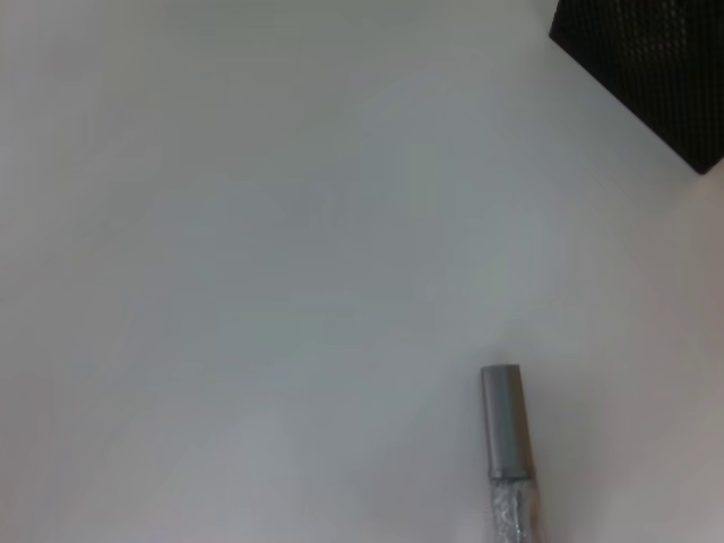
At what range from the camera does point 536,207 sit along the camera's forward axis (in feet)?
0.738

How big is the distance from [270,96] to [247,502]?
0.136 meters

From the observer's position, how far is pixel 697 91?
0.650 ft

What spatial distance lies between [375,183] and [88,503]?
0.449 ft

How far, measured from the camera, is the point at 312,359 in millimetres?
220

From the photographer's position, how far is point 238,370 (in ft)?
0.726

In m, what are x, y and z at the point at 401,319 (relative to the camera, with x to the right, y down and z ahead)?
(0.010, 0.015, 0.221)

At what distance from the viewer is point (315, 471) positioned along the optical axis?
213 millimetres

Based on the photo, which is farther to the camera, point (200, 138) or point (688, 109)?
point (200, 138)

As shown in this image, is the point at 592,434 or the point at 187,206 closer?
the point at 592,434

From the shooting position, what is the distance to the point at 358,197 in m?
0.231

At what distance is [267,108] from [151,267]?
0.068m

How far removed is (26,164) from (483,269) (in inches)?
6.44

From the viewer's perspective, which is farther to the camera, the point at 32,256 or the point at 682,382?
the point at 32,256

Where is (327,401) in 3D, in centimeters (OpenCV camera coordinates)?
(-1.3, 4.1, 21.7)

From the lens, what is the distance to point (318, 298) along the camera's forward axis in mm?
224

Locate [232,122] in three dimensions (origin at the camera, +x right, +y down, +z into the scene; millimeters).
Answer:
(-48, -53, 241)

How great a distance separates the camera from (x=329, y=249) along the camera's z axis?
22.8 centimetres

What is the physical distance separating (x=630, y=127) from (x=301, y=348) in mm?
131

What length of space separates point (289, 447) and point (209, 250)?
0.231ft

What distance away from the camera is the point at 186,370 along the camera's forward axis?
0.731 feet
